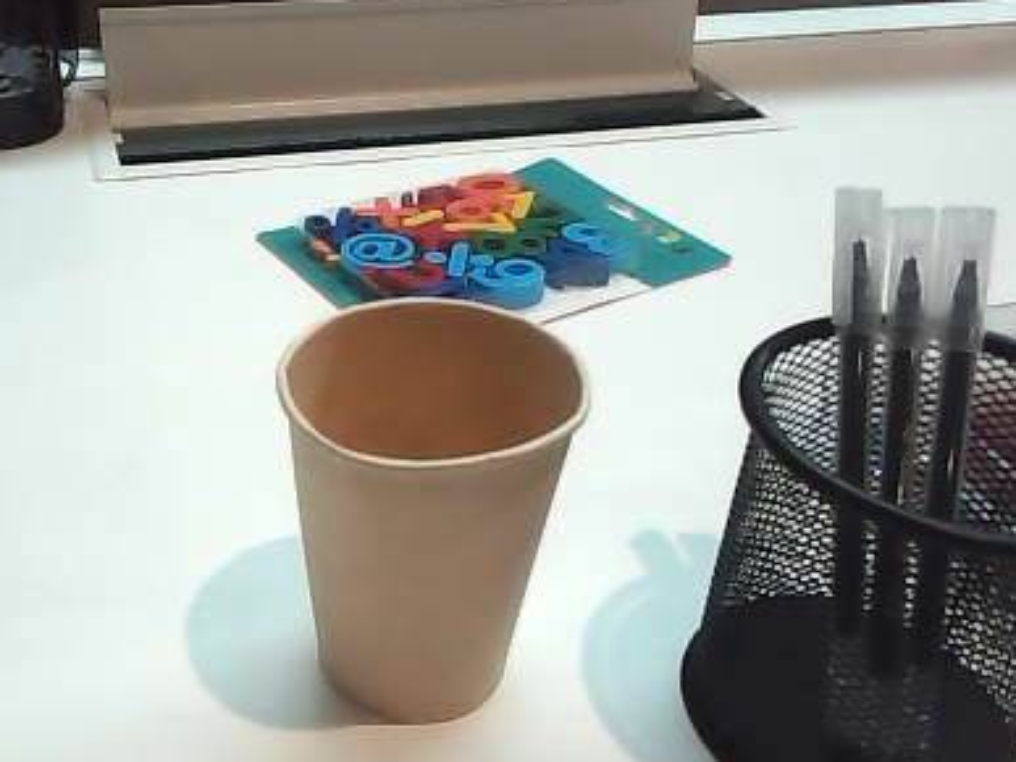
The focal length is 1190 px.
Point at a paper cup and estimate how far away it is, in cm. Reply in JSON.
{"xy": [434, 411], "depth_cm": 32.7}
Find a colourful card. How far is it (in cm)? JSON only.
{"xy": [534, 240], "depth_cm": 52.8}
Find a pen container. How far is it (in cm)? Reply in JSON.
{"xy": [867, 679], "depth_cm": 26.9}
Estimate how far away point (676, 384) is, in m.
0.454
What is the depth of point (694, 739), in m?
0.312
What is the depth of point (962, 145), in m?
0.664
